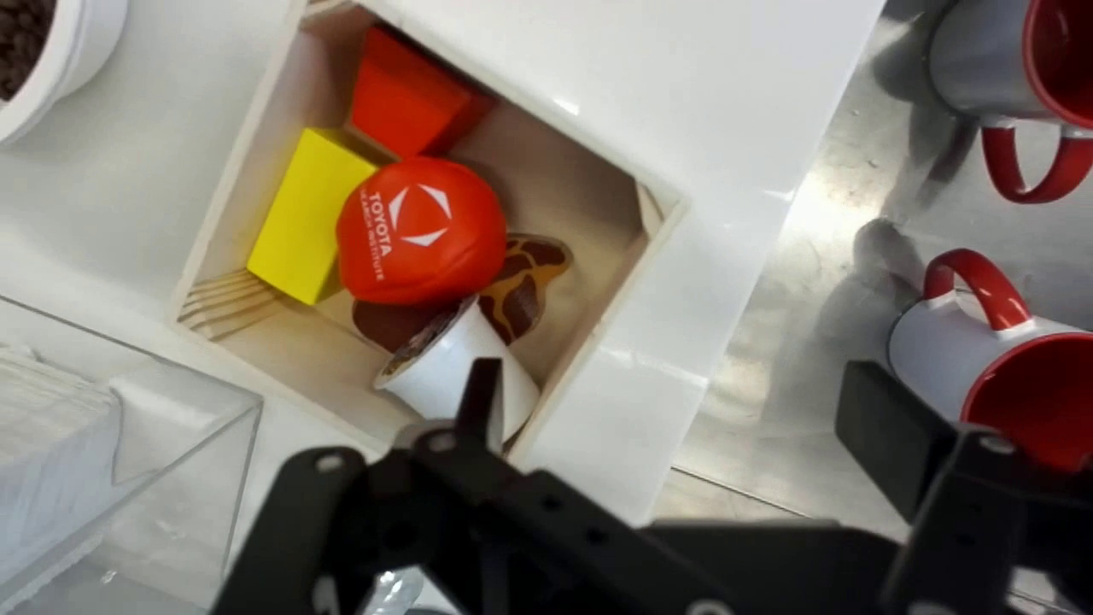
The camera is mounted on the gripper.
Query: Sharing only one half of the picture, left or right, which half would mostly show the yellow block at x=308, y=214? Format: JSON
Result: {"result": "left"}
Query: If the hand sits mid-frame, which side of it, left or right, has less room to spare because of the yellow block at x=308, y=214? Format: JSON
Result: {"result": "left"}
